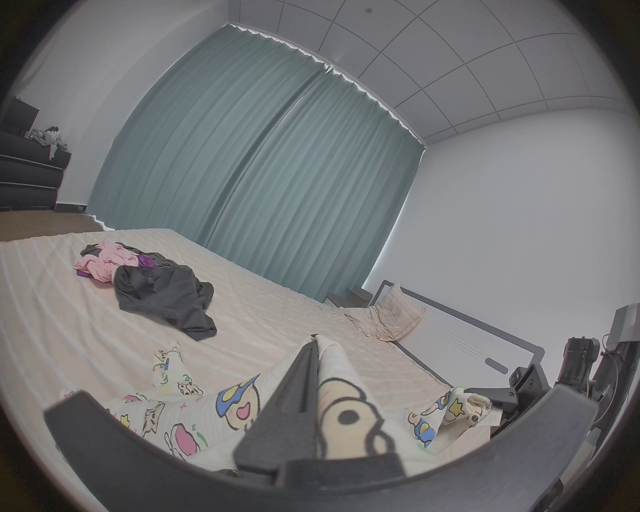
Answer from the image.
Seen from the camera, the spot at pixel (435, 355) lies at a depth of 0.91 m.
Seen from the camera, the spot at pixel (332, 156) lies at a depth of 1.64 m.
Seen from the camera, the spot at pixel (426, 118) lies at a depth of 1.57 m.
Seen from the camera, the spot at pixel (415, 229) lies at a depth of 1.66 m.
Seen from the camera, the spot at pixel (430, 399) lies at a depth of 0.56 m.
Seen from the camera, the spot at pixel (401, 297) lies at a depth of 1.32 m.
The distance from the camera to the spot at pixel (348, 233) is 1.83 m.
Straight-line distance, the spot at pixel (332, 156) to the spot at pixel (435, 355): 1.95 m.
